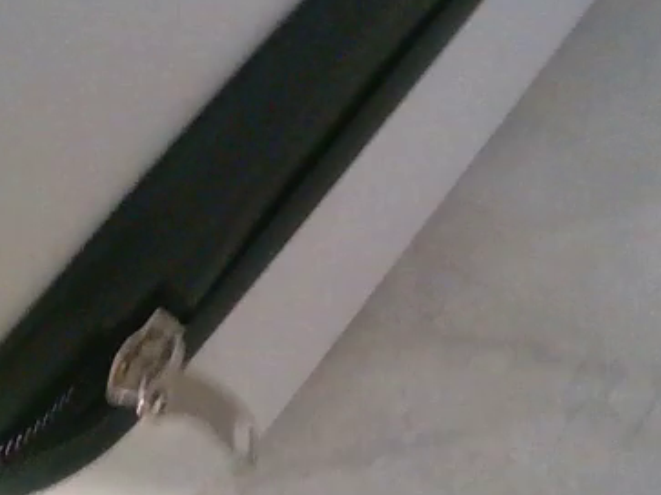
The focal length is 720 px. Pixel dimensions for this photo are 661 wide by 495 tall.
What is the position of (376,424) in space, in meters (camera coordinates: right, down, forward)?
(0.012, 0.049, 0.198)

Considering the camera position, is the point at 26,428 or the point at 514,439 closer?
the point at 26,428

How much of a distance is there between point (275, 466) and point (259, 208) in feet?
0.356

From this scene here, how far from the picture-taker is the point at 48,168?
0.087 m

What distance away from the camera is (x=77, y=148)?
8.9 cm

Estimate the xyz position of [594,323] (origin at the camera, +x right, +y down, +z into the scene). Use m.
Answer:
(0.070, 0.021, 0.200)

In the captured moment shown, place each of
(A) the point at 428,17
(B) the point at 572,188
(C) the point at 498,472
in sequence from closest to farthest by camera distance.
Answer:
(A) the point at 428,17 < (C) the point at 498,472 < (B) the point at 572,188

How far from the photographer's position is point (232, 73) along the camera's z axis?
0.100 metres

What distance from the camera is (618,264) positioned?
0.206 meters

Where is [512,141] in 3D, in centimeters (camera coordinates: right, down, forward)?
(5.6, -3.3, 23.3)

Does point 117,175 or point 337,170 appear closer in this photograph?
point 117,175

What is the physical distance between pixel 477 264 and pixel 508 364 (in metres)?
0.032

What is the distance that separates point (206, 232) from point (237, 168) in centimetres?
1.1

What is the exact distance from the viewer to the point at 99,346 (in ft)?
0.331

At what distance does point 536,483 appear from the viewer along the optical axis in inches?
7.19

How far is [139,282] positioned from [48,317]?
0.046ft

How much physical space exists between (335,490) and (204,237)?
110 millimetres

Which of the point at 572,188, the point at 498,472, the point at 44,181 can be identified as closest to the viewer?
the point at 44,181

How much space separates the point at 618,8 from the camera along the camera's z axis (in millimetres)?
248

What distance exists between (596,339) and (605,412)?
20mm

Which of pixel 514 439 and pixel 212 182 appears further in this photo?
pixel 514 439

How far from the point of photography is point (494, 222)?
22.1cm

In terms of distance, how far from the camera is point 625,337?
196mm
